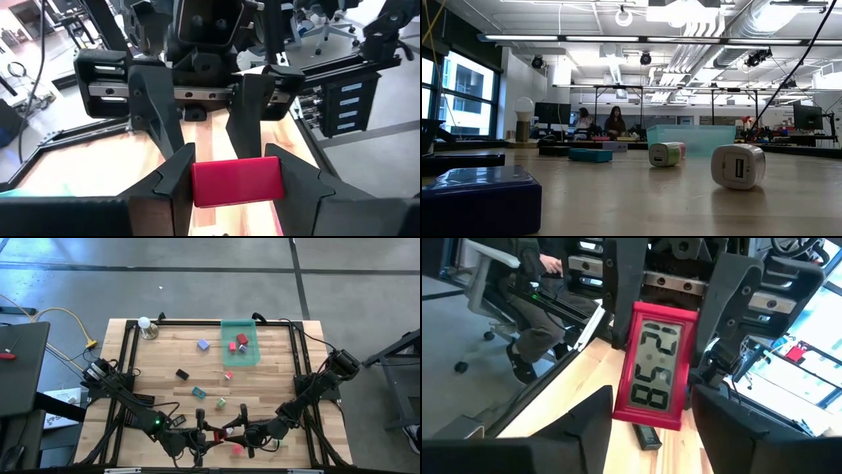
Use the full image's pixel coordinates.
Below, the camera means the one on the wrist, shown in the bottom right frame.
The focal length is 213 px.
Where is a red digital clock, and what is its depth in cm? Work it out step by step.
Location: (653, 366)
Edges: (646, 425), (667, 307)
Span in the image = sqrt((667 - 646)**2 + (425 - 307)**2) = 120 px
True span ~ 5.8 cm
Depth = focal length * true span / span in the image = 213 * 5.8 / 120 = 10.3 cm
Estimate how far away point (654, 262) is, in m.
0.15
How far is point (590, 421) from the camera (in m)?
0.07
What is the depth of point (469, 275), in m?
2.25
